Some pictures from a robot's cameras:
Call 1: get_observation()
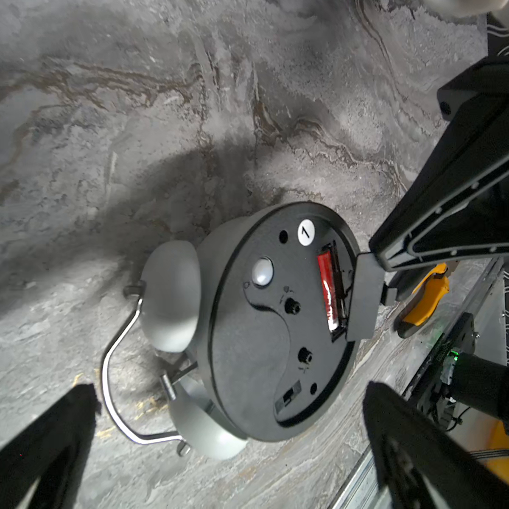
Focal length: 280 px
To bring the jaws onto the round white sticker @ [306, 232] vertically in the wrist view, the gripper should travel 1 inch up.
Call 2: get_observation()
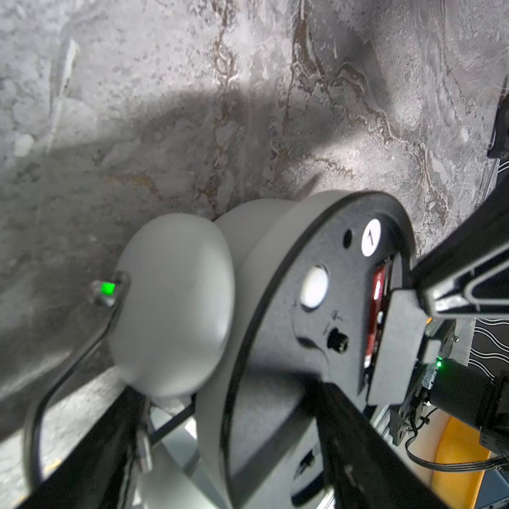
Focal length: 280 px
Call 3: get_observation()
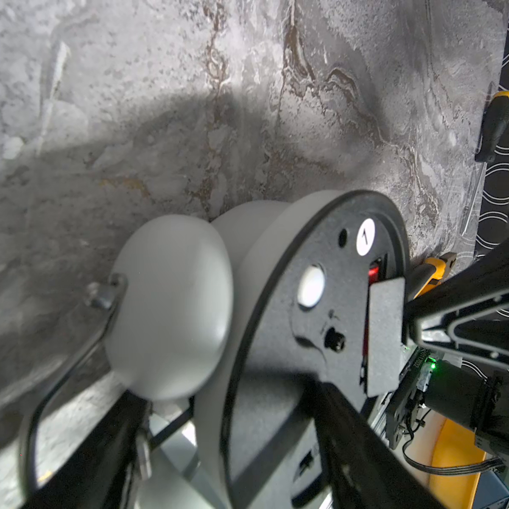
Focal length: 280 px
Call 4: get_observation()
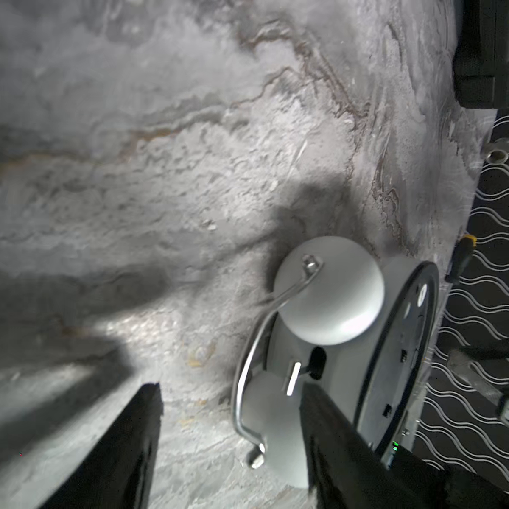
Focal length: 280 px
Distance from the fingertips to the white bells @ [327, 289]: 2 inches.
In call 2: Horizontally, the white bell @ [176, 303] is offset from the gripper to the left.
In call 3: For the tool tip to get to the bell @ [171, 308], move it 1 inch left, 2 inches up and 0 inches back.
